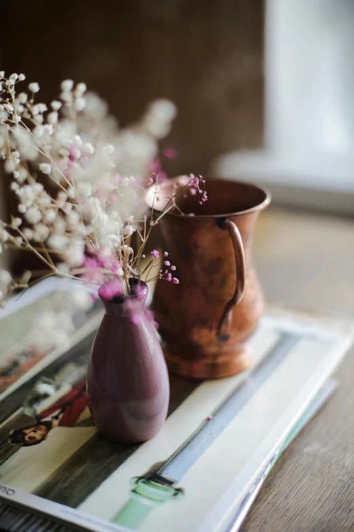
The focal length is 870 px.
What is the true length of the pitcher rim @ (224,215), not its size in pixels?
98 millimeters
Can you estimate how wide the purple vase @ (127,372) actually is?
55 millimeters
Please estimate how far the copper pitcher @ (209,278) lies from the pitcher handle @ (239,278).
33 millimeters
